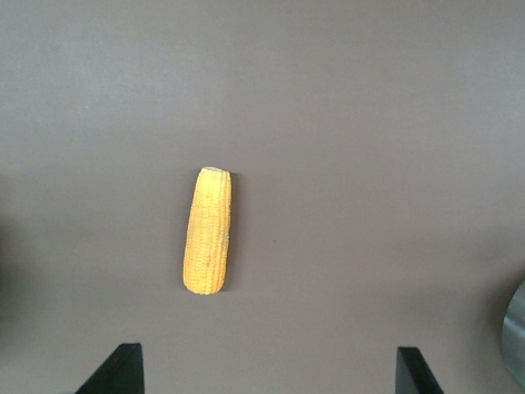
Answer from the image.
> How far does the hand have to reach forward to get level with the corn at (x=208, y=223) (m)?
0.345
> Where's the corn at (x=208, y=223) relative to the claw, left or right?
left
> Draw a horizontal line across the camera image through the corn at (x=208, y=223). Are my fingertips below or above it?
below
